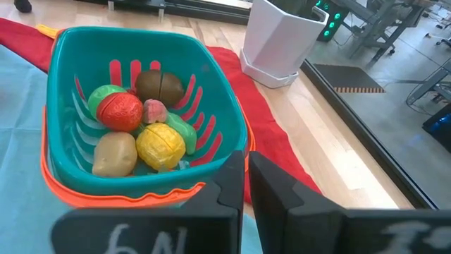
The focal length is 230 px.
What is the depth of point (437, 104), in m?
3.215
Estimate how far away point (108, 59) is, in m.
0.300
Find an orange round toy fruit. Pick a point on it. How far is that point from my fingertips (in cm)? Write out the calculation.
Where the fingertips would meet: at (247, 164), depth ≈ 10.9 cm
Orange round toy fruit: at (120, 109), depth ≈ 23.9 cm
Ahead = object depth − fingertip depth = 23.9 − 10.9 = 13.0 cm
Right of the fingertips ≈ -12.1 cm
Down from the fingertips ≈ -3.6 cm
Straight-line distance = √(ahead² + right² + down²) = √(13.0² + (-12.1)² + (-3.6)²) = 18.1 cm
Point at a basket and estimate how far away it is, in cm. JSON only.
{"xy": [102, 55], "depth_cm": 29.1}
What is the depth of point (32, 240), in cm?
19.2
